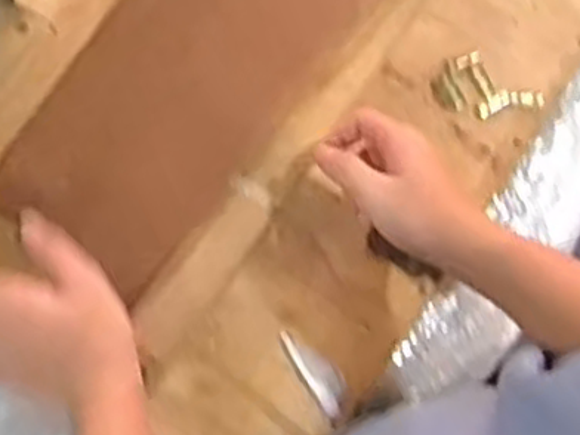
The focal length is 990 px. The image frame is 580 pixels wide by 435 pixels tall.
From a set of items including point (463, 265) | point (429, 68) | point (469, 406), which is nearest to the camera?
point (469, 406)

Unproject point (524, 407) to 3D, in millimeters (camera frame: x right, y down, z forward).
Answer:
(102, 83, 437)

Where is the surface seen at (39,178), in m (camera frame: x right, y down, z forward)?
(-0.188, -0.029, 0.737)

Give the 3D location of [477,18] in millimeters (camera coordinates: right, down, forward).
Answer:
(159, -169, 832)

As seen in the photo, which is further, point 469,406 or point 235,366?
point 235,366

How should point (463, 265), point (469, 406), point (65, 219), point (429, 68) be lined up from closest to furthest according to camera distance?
point (469, 406) → point (463, 265) → point (65, 219) → point (429, 68)

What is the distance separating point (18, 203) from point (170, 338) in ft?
0.498

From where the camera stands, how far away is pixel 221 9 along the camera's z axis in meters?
0.769

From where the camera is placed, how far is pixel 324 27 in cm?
77.8

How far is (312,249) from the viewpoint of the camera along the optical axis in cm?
80.1

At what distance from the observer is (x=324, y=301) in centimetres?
79.0

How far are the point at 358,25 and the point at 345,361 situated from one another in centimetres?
26.8

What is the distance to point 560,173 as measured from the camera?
850 mm

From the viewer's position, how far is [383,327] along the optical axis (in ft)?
2.626

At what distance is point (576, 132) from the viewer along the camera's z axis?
85.4 centimetres

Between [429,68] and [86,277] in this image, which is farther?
[429,68]

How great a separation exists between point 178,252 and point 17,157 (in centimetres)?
14.0

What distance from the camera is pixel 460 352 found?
80.8cm

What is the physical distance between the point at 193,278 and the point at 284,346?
0.094 meters

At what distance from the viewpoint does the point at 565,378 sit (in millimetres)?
445

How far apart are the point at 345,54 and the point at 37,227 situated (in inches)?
10.89

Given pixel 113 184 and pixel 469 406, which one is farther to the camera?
pixel 113 184

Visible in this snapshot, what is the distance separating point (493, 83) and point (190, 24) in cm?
25.8
